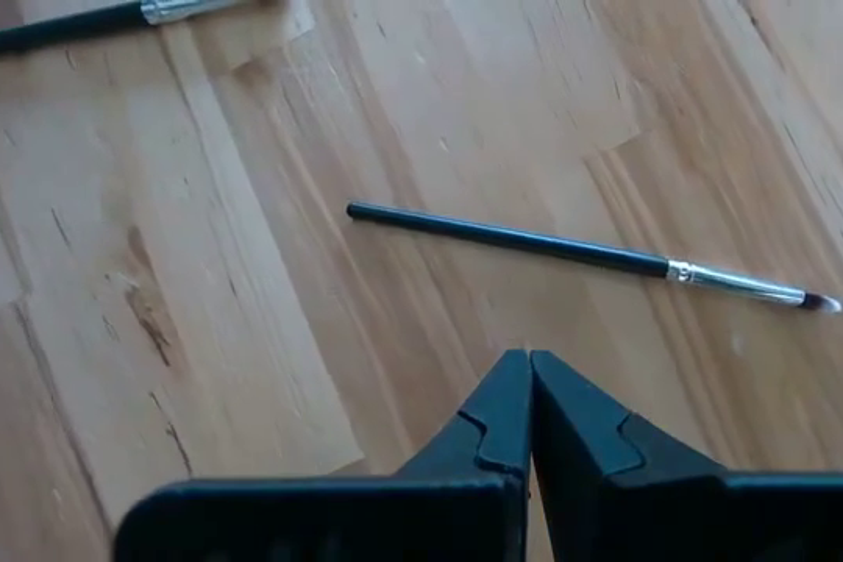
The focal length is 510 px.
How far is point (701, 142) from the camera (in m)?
0.164
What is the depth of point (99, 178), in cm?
18.2
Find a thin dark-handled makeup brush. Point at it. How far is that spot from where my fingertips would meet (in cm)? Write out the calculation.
Where the fingertips would meet: at (539, 371), depth ≈ 10.9 cm
Thin dark-handled makeup brush: at (597, 255), depth ≈ 16.2 cm
Forward = object depth - fingertip depth = 16.2 - 10.9 = 5.3 cm
Right of the fingertips ≈ 2.4 cm
Down from the fingertips ≈ -2.8 cm
Distance = √(forward² + right² + down²) = √(5.3² + 2.4² + (-2.8)²) = 6.5 cm
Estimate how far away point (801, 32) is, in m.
0.165
